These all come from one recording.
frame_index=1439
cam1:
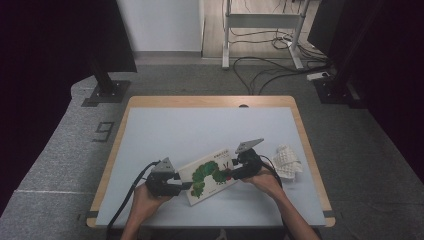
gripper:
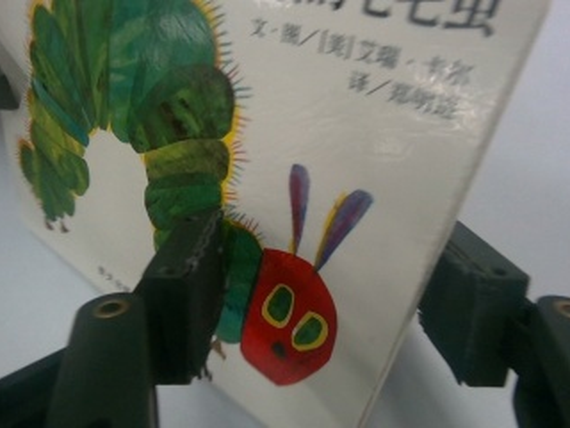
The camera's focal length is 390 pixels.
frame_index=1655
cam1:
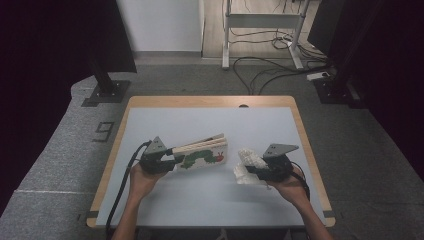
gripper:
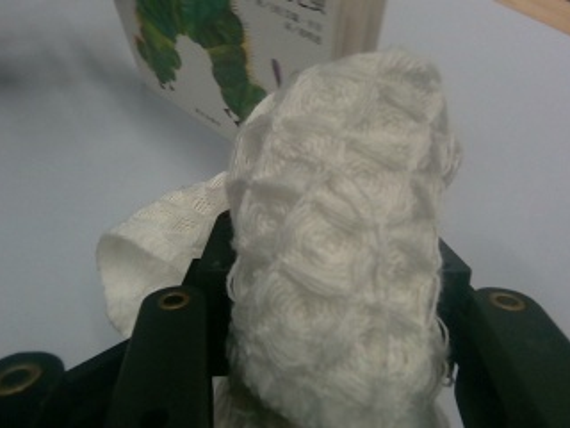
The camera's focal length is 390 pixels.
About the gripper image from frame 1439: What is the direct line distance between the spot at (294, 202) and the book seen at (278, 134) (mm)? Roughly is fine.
13
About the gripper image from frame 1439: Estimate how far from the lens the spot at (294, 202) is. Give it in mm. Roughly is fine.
76
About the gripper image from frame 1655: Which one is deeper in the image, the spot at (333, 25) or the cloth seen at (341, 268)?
spot at (333, 25)
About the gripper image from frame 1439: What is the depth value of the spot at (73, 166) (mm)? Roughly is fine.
133
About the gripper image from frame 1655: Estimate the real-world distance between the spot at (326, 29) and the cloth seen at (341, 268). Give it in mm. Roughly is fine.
125
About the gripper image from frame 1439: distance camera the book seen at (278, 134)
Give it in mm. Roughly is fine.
75
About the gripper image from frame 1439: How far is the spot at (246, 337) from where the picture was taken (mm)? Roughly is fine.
92
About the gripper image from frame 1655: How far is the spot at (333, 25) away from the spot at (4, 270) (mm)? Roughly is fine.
219
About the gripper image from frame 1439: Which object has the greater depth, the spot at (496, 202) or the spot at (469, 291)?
spot at (496, 202)
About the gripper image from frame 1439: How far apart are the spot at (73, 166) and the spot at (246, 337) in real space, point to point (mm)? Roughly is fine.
89
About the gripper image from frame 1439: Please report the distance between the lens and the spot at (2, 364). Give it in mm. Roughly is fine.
158
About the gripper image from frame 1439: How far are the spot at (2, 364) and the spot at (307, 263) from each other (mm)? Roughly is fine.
155
